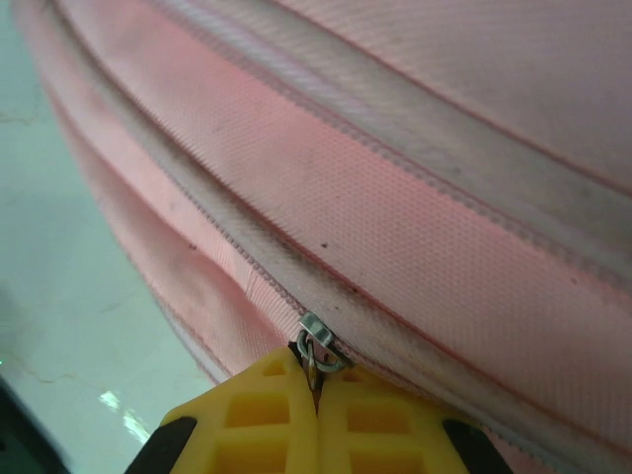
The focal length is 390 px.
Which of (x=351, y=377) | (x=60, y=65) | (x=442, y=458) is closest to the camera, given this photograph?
(x=442, y=458)

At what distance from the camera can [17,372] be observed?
0.827 ft

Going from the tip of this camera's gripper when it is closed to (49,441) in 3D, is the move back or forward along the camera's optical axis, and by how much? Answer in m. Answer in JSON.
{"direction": "forward", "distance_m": 0.150}

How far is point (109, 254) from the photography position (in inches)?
8.92

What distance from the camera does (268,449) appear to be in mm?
59

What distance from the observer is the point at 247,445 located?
0.191ft

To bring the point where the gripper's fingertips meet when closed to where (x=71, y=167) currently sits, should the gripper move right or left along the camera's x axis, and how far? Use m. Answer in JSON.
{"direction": "left", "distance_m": 0.149}

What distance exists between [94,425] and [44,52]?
223 millimetres

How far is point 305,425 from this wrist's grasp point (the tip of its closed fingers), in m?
0.03

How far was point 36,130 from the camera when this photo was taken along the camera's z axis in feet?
0.80

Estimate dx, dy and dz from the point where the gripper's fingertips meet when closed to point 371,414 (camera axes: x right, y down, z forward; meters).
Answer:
(0.009, -0.001, -0.022)

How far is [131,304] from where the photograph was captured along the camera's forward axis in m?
0.22

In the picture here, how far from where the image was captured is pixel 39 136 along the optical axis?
24.3 cm

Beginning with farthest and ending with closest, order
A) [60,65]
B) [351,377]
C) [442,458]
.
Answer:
[60,65] > [351,377] > [442,458]

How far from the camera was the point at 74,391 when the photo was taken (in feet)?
0.78

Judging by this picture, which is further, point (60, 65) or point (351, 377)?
point (60, 65)

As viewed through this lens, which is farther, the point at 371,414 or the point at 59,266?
the point at 59,266

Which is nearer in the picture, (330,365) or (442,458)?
(442,458)

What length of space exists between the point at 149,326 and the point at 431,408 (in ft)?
0.62

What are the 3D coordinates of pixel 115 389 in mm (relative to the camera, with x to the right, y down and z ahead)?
(-117, 90, 227)

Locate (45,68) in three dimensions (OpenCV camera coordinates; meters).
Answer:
(-0.157, -0.099, 0.225)

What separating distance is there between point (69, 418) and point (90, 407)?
19mm

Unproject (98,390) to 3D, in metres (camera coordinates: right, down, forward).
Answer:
(-0.130, 0.092, 0.231)

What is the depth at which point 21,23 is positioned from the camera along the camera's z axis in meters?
0.24

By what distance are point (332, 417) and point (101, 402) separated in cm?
22.0

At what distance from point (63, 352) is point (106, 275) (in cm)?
6.0
